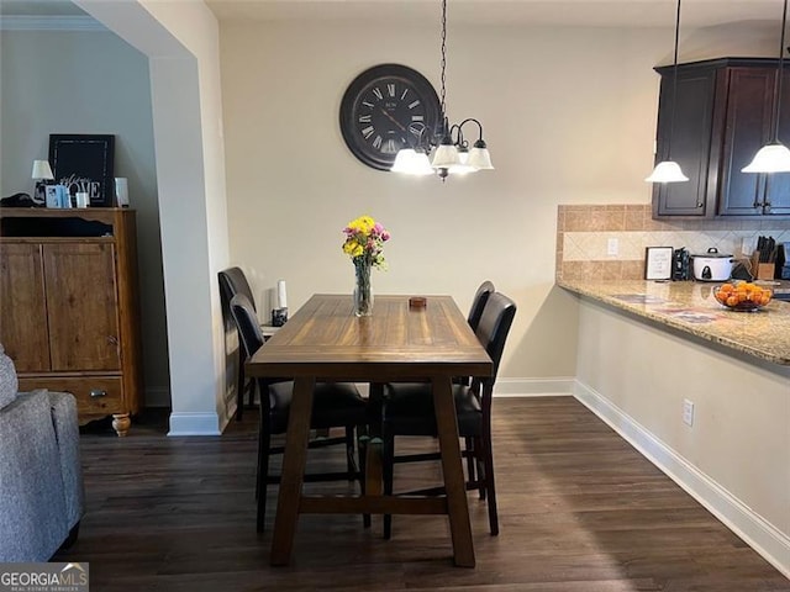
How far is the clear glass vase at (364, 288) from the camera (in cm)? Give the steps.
Edges: (363, 260), (363, 316)
Actual size: about 28.1 cm
Apparent size = 316 - 260 = 56 px
Focal length: about 550 px
Depth = focal length * actual size / apparent size = 550 * 28.1 / 56 = 276.0 cm
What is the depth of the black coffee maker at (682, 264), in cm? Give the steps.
Edges: (682, 247), (680, 281)
Actual size: about 23.9 cm
Apparent size = sqrt((682 - 680)^2 + (281 - 247)^2) = 34 px
Depth = focal length * actual size / apparent size = 550 * 23.9 / 34 = 386.6 cm
